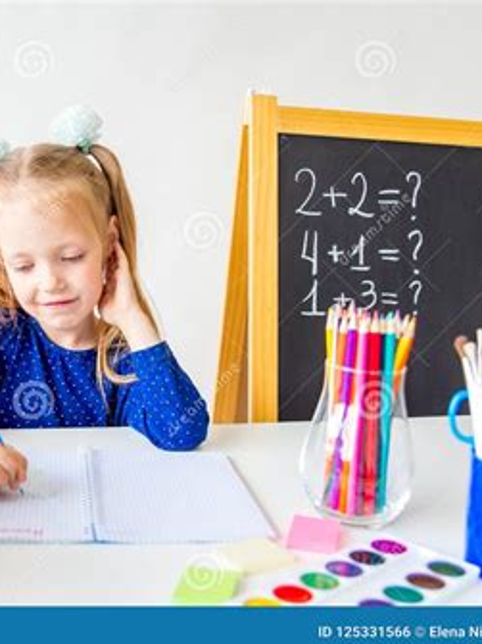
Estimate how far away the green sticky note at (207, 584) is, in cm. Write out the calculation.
Endpoints: (176, 583), (240, 587)
Physical size ≈ 4.2 cm
Size in the image = √((240 - 176)² + (587 - 583)²) = 64 px
Focal length ≈ 930 px
Distance = focal length × physical size / size in the image = 930 × 4.2 / 64 = 61.0 cm
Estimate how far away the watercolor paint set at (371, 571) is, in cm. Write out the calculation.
Endpoints: (245, 582), (476, 582)
Physical size ≈ 15.3 cm
Size in the image = 476 - 245 = 231 px
Distance = focal length × physical size / size in the image = 930 × 15.3 / 231 = 61.6 cm
